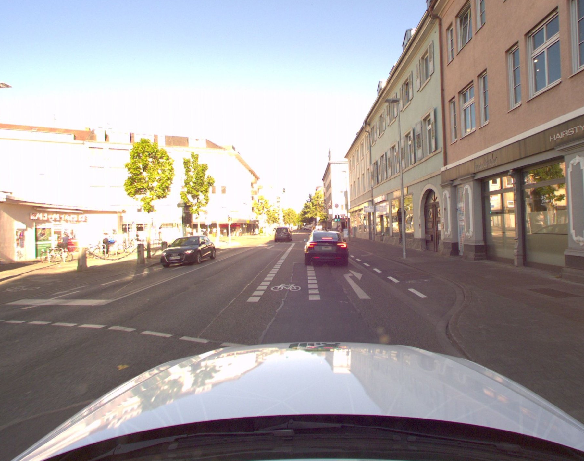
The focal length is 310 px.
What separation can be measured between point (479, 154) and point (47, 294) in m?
15.1

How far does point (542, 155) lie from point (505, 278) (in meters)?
3.44

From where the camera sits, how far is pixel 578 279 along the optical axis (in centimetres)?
691

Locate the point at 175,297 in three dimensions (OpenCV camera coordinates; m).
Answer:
(-2.69, 1.55, 7.59)

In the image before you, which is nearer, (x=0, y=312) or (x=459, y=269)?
(x=0, y=312)

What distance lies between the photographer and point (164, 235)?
187ft

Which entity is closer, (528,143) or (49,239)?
(528,143)

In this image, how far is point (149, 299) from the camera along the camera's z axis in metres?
7.59

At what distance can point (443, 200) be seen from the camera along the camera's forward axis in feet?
45.4

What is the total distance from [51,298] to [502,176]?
48.1 feet

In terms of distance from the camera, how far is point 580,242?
6.96m

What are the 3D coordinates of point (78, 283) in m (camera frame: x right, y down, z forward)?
(-7.85, 1.93, 12.24)

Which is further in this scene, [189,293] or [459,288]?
[189,293]

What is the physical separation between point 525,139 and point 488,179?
2.69 m

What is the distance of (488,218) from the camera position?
11460mm

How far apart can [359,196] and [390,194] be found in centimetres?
1266

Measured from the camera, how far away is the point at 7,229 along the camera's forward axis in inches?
782

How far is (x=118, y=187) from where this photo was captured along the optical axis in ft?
178

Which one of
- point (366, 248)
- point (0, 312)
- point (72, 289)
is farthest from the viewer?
point (366, 248)

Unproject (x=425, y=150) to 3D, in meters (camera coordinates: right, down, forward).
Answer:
(7.17, -4.20, 16.26)

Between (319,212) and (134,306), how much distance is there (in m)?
69.7

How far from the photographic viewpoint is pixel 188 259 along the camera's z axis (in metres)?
15.2

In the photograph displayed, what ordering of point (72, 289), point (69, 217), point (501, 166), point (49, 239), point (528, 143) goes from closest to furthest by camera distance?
1. point (528, 143)
2. point (501, 166)
3. point (72, 289)
4. point (49, 239)
5. point (69, 217)
